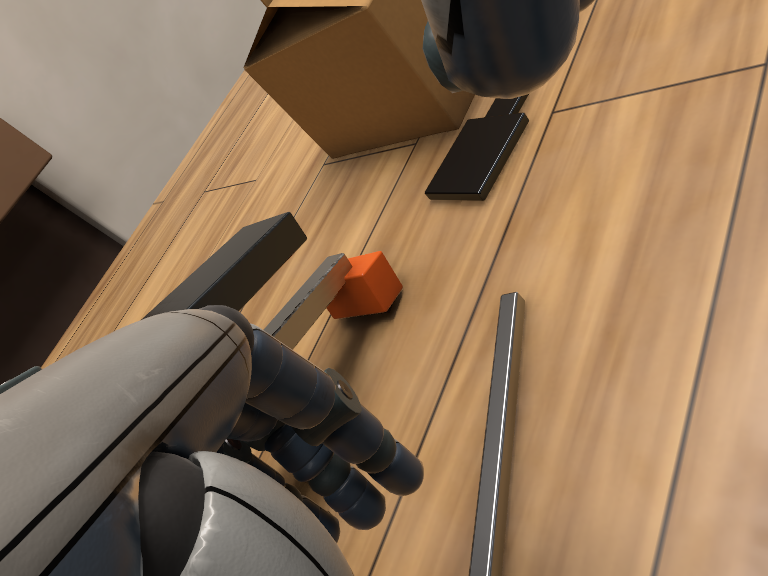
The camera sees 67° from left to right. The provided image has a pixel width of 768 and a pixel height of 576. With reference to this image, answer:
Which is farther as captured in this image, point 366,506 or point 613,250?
point 613,250

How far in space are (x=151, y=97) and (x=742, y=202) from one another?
2144mm

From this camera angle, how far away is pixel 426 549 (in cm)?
30.4

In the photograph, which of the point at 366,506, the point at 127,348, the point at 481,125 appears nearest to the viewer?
the point at 127,348

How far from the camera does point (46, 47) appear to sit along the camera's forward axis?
6.066 ft

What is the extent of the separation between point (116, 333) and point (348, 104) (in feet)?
1.56

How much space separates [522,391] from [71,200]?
195.6cm

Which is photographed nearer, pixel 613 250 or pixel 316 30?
pixel 613 250

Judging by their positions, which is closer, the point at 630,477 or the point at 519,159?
the point at 630,477

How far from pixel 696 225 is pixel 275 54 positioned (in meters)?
0.38

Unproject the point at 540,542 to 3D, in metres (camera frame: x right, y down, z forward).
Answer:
(0.072, 0.118, 0.270)

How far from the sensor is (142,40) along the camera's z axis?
205.7 centimetres

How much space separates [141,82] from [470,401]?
2095mm

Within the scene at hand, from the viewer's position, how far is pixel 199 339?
10.6 cm

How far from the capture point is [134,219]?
2.04 m

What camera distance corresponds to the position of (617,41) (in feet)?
1.45

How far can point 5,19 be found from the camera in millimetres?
1772

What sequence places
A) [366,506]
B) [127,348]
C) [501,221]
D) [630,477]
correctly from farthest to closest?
[501,221] > [630,477] > [366,506] > [127,348]

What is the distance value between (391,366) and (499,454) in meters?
0.12

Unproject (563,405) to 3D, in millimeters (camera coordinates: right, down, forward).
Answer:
(93, 61, 301)

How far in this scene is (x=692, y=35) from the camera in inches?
15.51

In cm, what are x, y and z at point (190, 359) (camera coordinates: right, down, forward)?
(-3.3, 1.2, 10.0)

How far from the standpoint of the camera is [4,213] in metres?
1.63
